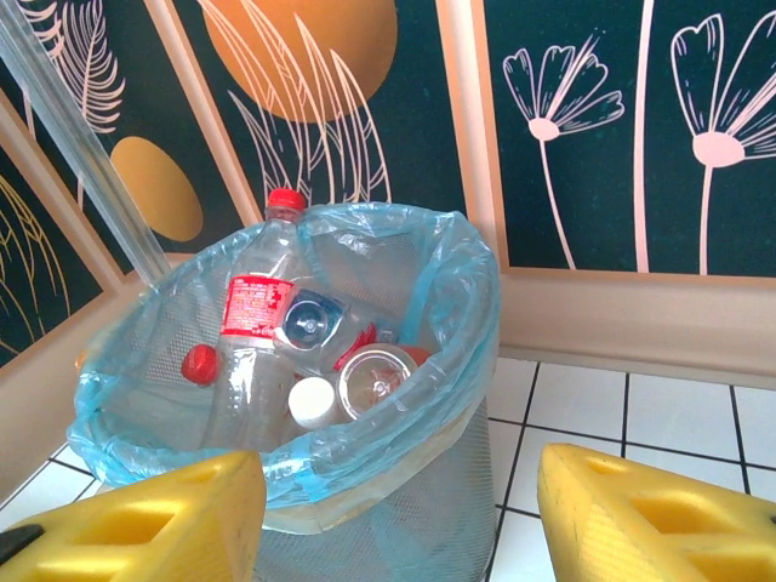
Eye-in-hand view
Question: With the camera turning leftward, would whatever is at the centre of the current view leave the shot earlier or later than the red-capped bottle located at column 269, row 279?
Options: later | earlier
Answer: earlier

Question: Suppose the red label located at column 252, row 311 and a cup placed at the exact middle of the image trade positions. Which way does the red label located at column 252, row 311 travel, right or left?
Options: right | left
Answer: right

